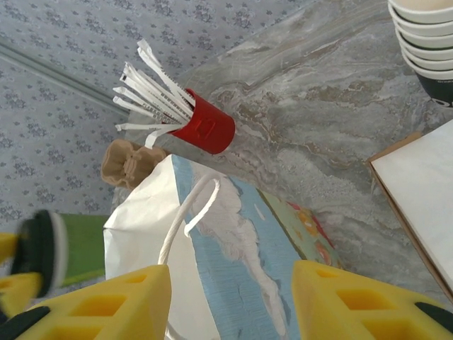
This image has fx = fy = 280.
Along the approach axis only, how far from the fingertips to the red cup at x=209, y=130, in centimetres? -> 43.7
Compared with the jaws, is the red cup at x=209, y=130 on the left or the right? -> left
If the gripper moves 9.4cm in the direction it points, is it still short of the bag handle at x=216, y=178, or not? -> yes
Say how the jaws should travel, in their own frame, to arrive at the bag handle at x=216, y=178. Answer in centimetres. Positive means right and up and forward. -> -1.0, -3.6, 14.2
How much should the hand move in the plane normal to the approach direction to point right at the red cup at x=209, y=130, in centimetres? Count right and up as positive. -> -3.3, -8.4
